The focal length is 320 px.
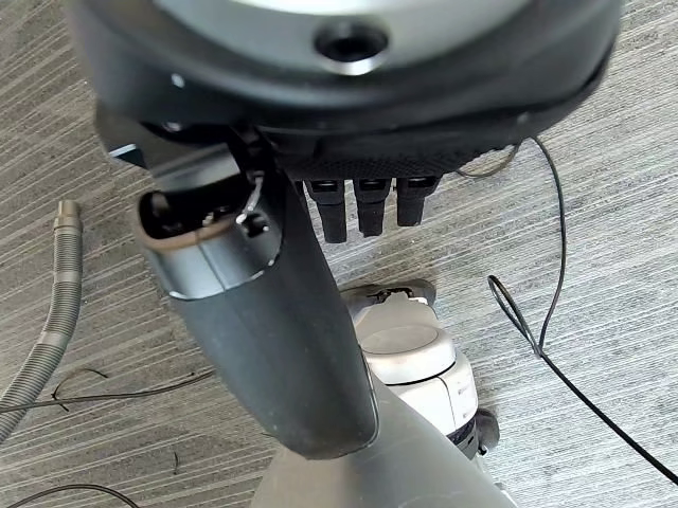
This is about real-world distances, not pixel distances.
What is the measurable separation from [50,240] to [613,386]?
3.455 feet

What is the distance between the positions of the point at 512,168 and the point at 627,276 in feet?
0.80

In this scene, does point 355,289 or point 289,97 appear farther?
point 355,289

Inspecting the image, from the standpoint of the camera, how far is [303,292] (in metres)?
0.07

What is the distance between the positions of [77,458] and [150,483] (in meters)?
0.18

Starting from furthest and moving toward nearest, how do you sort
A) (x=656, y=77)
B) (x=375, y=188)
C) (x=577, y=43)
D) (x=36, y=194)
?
(x=36, y=194) > (x=656, y=77) > (x=375, y=188) > (x=577, y=43)

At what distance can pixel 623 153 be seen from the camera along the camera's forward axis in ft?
1.56

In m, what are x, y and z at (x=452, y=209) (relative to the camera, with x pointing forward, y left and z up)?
(0.522, -0.186, 0.090)

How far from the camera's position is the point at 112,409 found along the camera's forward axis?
2.115 ft

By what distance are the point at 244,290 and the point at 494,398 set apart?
597 millimetres

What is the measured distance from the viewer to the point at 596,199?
1.605 ft

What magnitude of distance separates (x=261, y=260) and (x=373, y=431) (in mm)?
71

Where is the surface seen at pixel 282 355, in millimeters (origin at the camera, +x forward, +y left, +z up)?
(75, 13, -21)

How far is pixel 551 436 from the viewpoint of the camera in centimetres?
53.8

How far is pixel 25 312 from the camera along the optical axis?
2.186 feet

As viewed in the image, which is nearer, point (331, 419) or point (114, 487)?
point (331, 419)

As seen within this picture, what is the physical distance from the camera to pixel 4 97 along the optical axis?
63.7 centimetres

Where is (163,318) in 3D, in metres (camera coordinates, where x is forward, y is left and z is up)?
(0.608, 0.330, -0.101)

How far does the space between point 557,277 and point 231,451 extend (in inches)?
25.52

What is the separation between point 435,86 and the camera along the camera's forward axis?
0.171ft

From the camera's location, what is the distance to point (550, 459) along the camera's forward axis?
21.32 inches

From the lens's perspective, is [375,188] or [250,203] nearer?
[250,203]

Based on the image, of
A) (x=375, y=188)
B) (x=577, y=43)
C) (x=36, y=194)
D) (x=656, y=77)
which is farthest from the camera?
(x=36, y=194)
